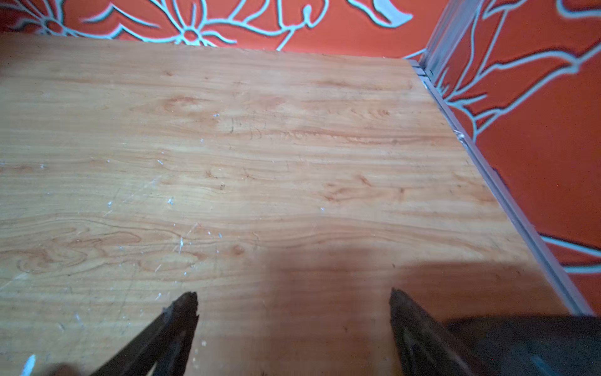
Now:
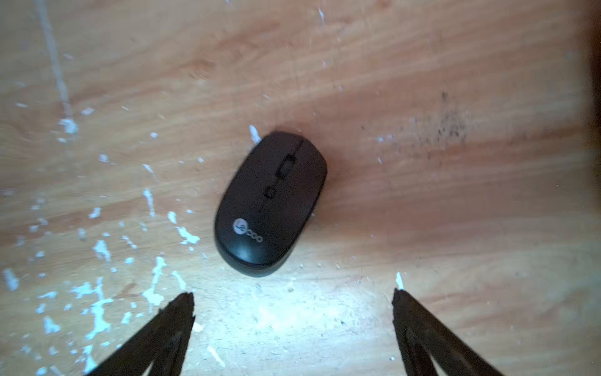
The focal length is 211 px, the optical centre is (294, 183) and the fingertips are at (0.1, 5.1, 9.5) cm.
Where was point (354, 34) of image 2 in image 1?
[201, 274]
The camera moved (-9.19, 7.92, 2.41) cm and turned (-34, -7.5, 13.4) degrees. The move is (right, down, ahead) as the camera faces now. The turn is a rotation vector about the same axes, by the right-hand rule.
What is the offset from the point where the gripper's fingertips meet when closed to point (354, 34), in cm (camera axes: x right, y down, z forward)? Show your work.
Same point in image 1: (201, 274)
Lens distortion: small, but non-square pixels can throw off triangulation
Depth by eye: about 16.3 cm
Right of the camera: about 4.7 cm
Down from the camera: about -10.8 cm
From the fingertips = (right, down, depth) - fingertips = (4.7, -10.8, 16.3) - (0.1, 5.1, 9.5) = (4.6, -15.9, 6.8) cm
If I closed now, would that point be between the fingertips? no
